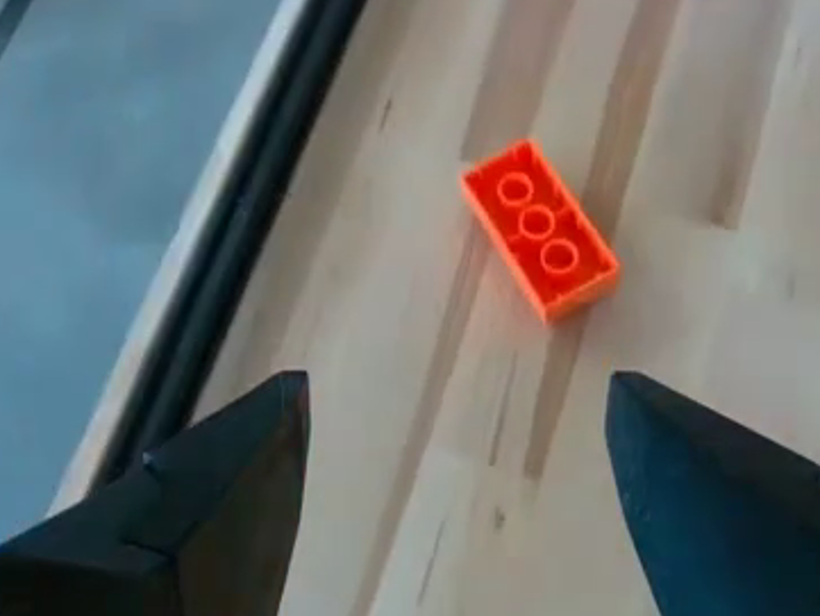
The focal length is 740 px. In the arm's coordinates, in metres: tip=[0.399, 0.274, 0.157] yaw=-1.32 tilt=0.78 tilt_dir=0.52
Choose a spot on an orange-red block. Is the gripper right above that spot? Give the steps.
Orange-red block: at (539, 232)
Spot straight below the gripper: (556, 512)
Error right in the picture: about 0.003 m
Error up in the picture: about 0.101 m
Picture right, in the arm's axes = (cos(yaw), sin(yaw)) = (cos(-1.32), sin(-1.32)) = (0.248, -0.969)
Picture up, in the arm's axes = (-sin(yaw), cos(yaw)) = (0.969, 0.248)
Move = error right * picture right + error up * picture up = 0.003 * (0.248, -0.969) + 0.101 * (0.969, 0.248) = (0.099, 0.022) m
New position = tip + move = (0.399, 0.274) + (0.099, 0.022) = (0.498, 0.296) m
Length of the move = sqrt(0.099^2 + 0.022^2) = 0.101 m
Lined up (within 0.02 m)? 0.101 >= 0.02, so no
